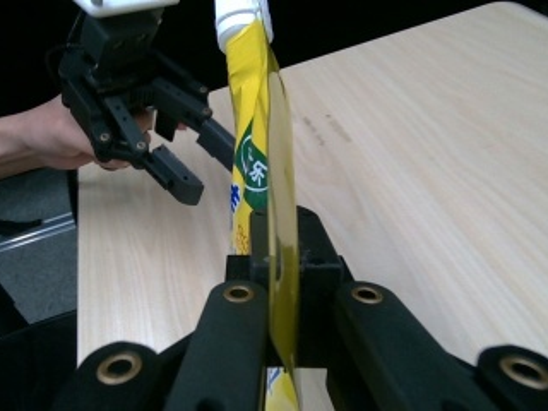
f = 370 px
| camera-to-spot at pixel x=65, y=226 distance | 123.3 cm |
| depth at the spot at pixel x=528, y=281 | 27.7 cm |
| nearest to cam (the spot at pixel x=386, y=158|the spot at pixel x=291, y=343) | the spot at pixel x=291, y=343 |
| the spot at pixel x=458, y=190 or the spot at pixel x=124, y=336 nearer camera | the spot at pixel x=124, y=336 |
